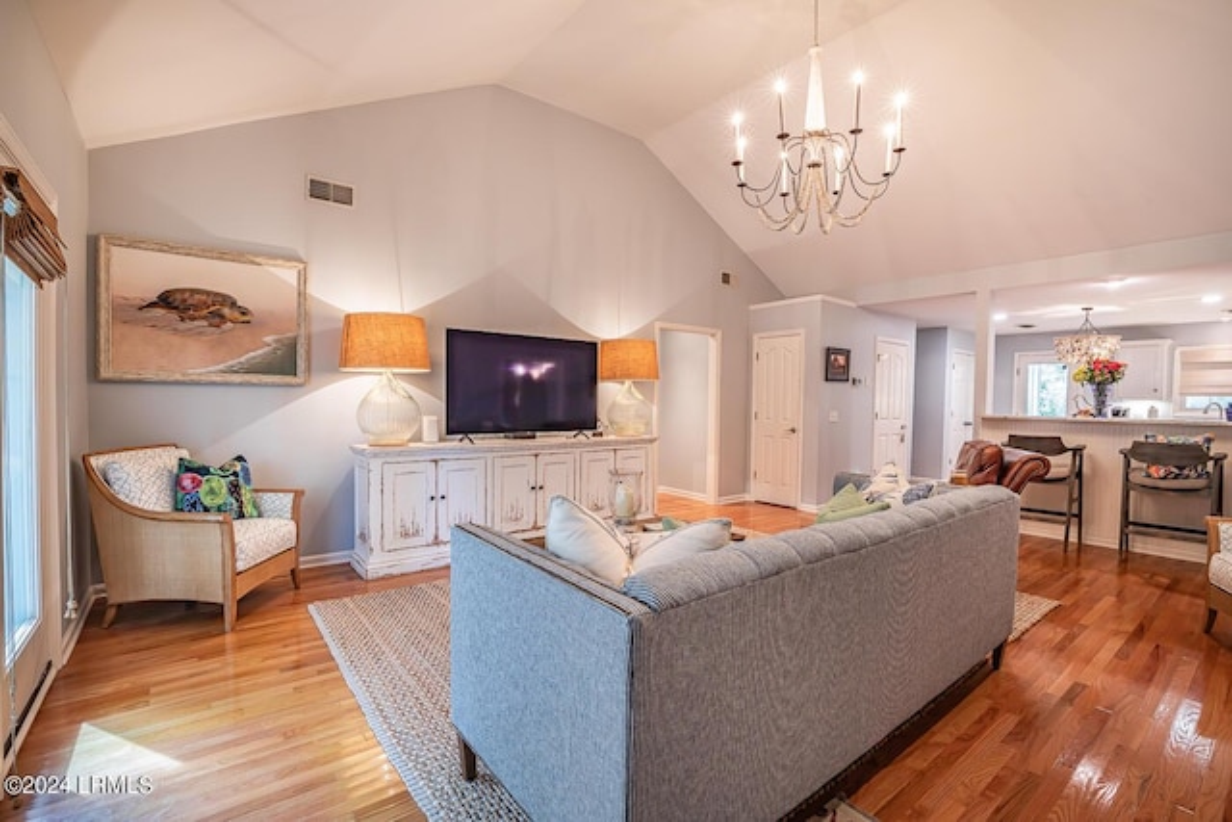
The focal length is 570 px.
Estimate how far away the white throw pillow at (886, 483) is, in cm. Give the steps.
Endpoints: (896, 463), (873, 501)
Actual size ≈ 21.8 cm
Size in pixels = √((896 - 873)² + (501 - 463)²) = 44 px
Distance from the camera = focal length · actual size / size in pixels = 570 · 21.8 / 44 = 282.4 cm
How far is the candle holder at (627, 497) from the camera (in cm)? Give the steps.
Endpoints: (625, 469), (625, 527)
Actual size ≈ 30.4 cm
Size in pixels = 527 - 469 = 58 px
Distance from the camera = focal length · actual size / size in pixels = 570 · 30.4 / 58 = 298.8 cm
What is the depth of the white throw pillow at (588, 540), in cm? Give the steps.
Endpoints: (546, 518), (631, 563)
Actual size ≈ 27.0 cm
Size in pixels = √((631 - 546)² + (563 - 518)²) = 96 px
Distance from the camera = focal length · actual size / size in pixels = 570 · 27.0 / 96 = 160.3 cm
